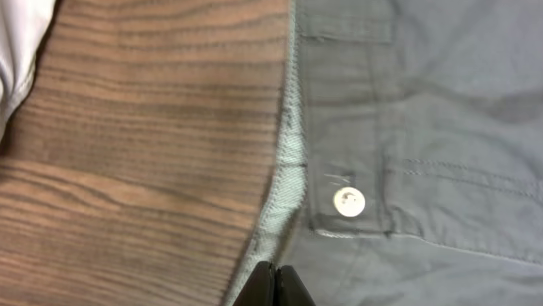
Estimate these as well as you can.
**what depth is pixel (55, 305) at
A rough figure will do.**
18 cm

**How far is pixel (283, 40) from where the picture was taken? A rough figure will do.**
17 cm

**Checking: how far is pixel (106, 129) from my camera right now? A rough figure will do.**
17 cm

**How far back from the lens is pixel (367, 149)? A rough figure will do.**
18 cm

